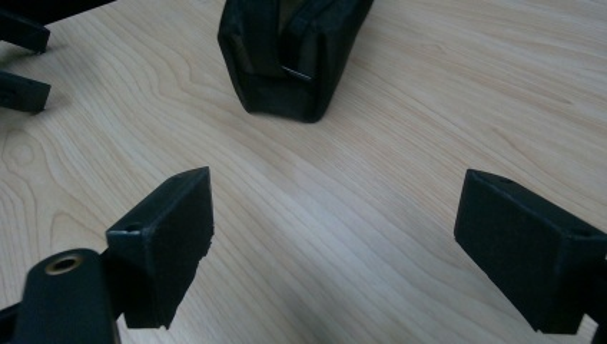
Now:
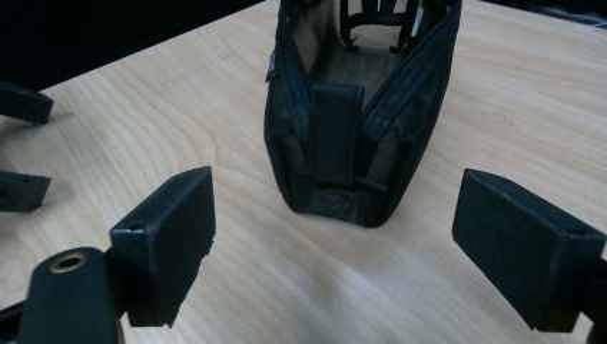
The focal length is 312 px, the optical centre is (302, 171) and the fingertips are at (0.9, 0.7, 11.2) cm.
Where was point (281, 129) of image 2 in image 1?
[229, 29]
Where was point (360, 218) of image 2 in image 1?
[298, 113]
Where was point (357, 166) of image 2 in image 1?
[286, 59]
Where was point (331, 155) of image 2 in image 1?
[263, 45]
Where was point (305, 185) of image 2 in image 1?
[254, 84]
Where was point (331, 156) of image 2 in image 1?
[263, 46]
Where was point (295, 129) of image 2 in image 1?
[239, 29]
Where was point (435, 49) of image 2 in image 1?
out of view
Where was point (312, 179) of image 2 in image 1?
[257, 76]
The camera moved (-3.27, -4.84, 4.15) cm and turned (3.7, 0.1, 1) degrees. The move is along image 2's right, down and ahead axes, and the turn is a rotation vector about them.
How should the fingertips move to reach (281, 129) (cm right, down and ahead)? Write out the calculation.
Match in image 1: (229, 29)
Lens distortion: small
Without the rotation = (229, 29) rotated by (-3.7, -0.1, -1) degrees = (228, 54)
Shift in y = 54 - 129 = -75 px
Pixels from centre = 54 - 171 = -117 px
Depth = (focal length × move down - pixels from centre × move ahead) / shift = (312 × (-4.84) - (-117) × 4.15) / (-75) = (-1510.08 - (-485.55)) / (-75) = -1024.53 / (-75) = 13.7 cm
Right of the camera = (x - centre x) × depth / focal length = (281 - 302) × 13.7 / 312 = -0.9 cm
Down from the camera = (y - centre y) × depth / focal length = (129 - 171) × 13.7 / 312 = -1.8 cm
From the fingertips = (right, down, depth) - fingertips = (-0.9, -1.8, 13.7) - (0.9, 0.7, 11.2) = (-1.8, -2.5, 2.5) cm
Is that point where the fingertips would close? no
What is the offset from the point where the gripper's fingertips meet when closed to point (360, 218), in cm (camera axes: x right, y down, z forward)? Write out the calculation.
Match in image 1: (298, 113)
Lens distortion: small
Without the rotation = (298, 113) rotated by (-3.7, -0.1, -1) degrees = (297, 134)
Shift in y = 134 - 218 = -84 px
Pixels from centre = 134 - 171 = -37 px
Depth = (focal length × move down - pixels from centre × move ahead) / shift = (312 × (-4.84) - (-37) × 4.15) / (-84) = (-1510.08 - (-153.55)) / (-84) = -1356.53 / (-84) = 16.1 cm
Right of the camera = (x - centre x) × depth / focal length = (360 - 302) × 16.1 / 312 = 3.0 cm
Down from the camera = (y - centre y) × depth / focal length = (218 - 171) × 16.1 / 312 = 2.4 cm
From the fingertips = (right, down, depth) - fingertips = (3.0, 2.4, 16.1) - (0.9, 0.7, 11.2) = (2.1, 1.7, 4.9) cm
Is that point where the fingertips would close? no
